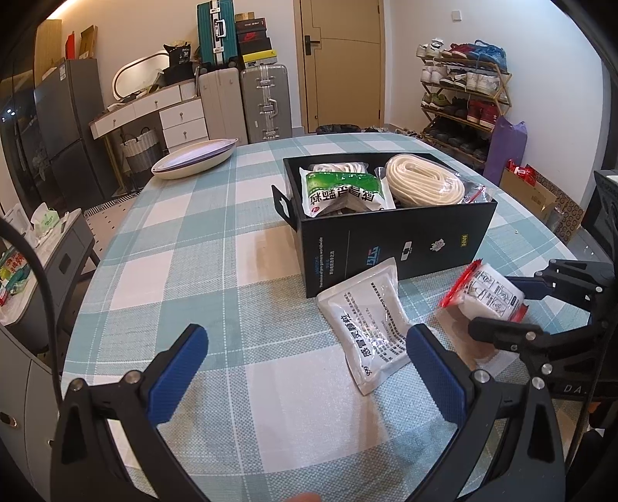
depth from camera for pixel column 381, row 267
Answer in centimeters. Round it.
17 centimeters
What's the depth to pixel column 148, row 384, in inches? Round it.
2 inches
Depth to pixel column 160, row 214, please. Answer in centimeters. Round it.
31 centimeters
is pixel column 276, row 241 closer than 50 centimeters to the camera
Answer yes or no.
yes
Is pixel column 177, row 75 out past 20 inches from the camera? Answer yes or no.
yes
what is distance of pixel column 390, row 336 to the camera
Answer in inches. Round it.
6 inches
